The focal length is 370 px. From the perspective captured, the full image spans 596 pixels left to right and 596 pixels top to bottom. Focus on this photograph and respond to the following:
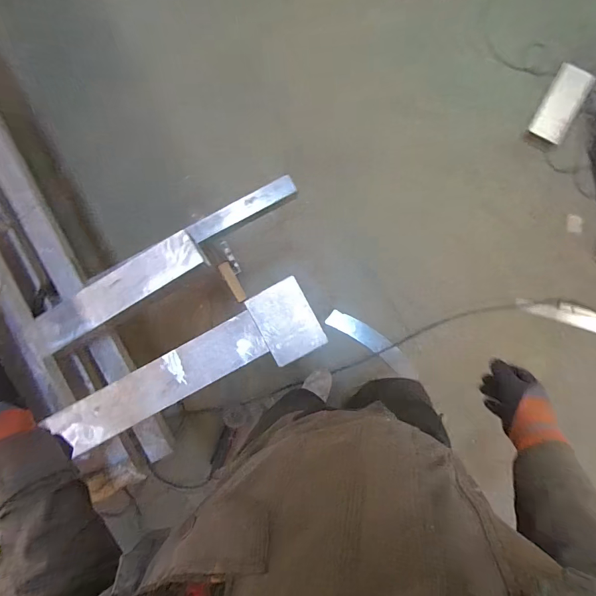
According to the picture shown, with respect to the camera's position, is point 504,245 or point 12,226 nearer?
point 12,226

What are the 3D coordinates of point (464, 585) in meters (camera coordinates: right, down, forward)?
(0.102, 0.177, 0.219)

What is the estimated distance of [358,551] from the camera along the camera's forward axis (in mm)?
246

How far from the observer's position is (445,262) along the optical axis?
59.50 inches

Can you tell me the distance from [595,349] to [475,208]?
0.705 metres

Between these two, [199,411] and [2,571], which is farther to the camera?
[199,411]

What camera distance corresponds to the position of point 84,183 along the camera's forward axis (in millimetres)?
1437

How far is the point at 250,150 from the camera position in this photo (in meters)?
1.597

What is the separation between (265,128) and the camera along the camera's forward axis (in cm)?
159.5

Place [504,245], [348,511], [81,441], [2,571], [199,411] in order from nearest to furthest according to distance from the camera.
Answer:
[348,511] < [2,571] < [81,441] < [199,411] < [504,245]

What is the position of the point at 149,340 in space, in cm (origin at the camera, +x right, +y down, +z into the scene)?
(-52.1, 15.1, 127.4)

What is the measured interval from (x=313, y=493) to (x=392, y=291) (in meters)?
1.237

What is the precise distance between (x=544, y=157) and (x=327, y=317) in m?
1.046

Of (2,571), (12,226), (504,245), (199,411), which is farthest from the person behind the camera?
(504,245)

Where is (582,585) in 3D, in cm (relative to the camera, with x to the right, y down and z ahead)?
(15.9, 16.1, 20.1)

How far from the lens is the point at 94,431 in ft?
2.397

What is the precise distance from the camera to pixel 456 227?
1.533 metres

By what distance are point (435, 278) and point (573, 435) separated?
841 millimetres

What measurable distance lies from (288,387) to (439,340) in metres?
0.633

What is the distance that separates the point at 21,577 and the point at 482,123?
1.809m

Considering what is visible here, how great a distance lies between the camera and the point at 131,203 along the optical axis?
1.555 meters

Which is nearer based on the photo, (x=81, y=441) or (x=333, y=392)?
(x=81, y=441)

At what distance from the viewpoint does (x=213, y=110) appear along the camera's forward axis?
5.193 feet
